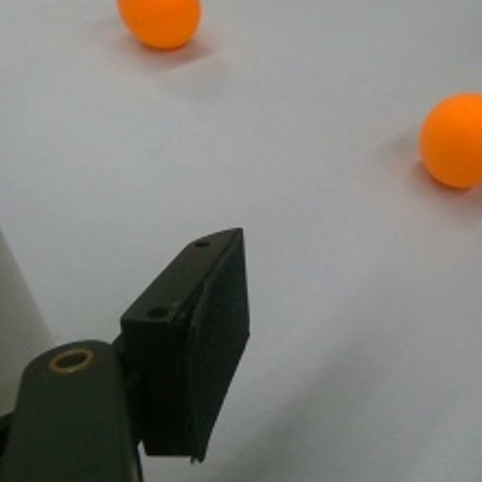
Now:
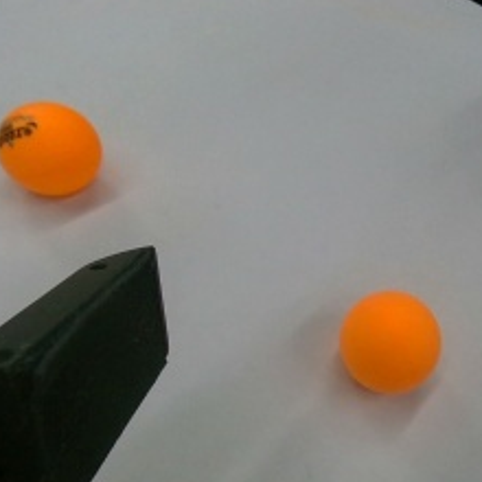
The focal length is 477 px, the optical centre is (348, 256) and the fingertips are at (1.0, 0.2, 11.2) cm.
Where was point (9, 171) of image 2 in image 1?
[126, 23]
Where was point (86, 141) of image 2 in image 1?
out of view
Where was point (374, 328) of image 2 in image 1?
[451, 124]
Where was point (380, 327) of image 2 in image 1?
[459, 118]
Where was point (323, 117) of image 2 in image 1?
[387, 8]
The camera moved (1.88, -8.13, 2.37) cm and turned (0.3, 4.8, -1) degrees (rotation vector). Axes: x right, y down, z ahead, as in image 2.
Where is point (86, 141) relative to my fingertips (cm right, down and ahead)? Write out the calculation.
Same point in image 1: out of view, so can't triangulate
Depth by eye ≈ 20.3 cm
Right of the camera = (x − centre x) × depth ÷ focal length = (86 − 348) × 20.3 ÷ 477 = -11.2 cm
Down from the camera = (y − centre y) × depth ÷ focal length = (141 − 256) × 20.3 ÷ 477 = -4.9 cm
Offset = (right, down, depth) − fingertips = (-11.2, -4.9, 20.3) − (1.0, 0.2, 11.2) = (-12.2, -5.1, 9.1) cm
Between the fingers? no
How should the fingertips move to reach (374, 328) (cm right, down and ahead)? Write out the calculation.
Same point in image 1: (451, 124)
Lens distortion: small
Corrected for the turn = (451, 124) rotated by (-0.3, -4.8, 1) degrees = (412, 130)
Parallax in y = 130 − 328 = -198 px
Pixels from centre = 130 − 256 = -126 px
Depth = (focal length × move down − pixels from centre × move ahead) ÷ parallax = (477 × (-8.13) − (-126) × 2.37) ÷ (-198) = (-3878.01 − (-298.62)) ÷ (-198) = -3579.39 ÷ (-198) = 18.1 cm
Right of the camera = (x − centre x) × depth ÷ focal length = (374 − 348) × 18.1 ÷ 477 = 1.0 cm
Down from the camera = (y − centre y) × depth ÷ focal length = (328 − 256) × 18.1 ÷ 477 = 2.7 cm
Offset = (right, down, depth) − fingertips = (1.0, 2.7, 18.1) − (1.0, 0.2, 11.2) = (0.0, 2.5, 6.9) cm
Between the fingers? no
